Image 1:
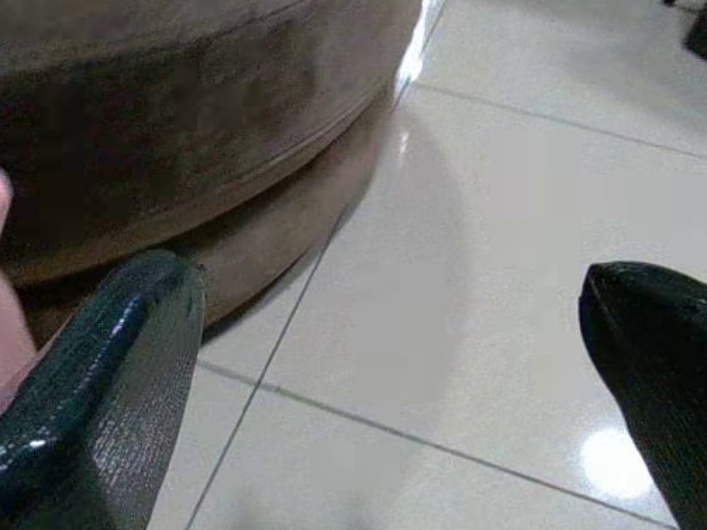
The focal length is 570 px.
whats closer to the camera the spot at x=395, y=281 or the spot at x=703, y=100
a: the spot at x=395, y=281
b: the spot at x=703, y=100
a
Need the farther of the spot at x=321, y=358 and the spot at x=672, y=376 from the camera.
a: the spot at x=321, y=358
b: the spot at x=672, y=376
a
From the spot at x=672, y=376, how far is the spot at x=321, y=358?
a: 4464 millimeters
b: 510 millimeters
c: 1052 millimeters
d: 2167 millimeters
b
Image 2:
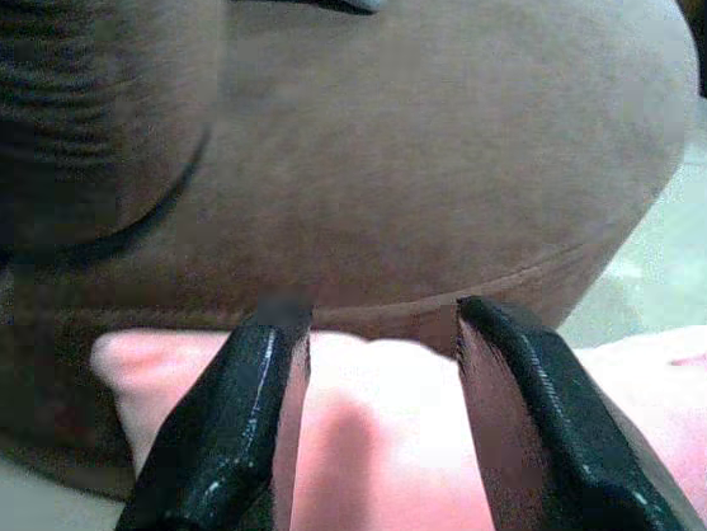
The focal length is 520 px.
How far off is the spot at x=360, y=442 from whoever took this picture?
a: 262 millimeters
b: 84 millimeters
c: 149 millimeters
c
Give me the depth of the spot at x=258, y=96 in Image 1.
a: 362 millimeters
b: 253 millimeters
a
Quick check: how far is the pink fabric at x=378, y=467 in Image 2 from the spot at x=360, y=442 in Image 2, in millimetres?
8 millimeters
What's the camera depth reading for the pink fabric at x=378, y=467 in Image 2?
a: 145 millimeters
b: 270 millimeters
a
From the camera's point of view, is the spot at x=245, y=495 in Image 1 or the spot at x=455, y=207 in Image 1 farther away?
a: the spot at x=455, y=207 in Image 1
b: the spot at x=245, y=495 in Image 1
a
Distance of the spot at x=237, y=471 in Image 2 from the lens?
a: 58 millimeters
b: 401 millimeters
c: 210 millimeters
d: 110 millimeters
a
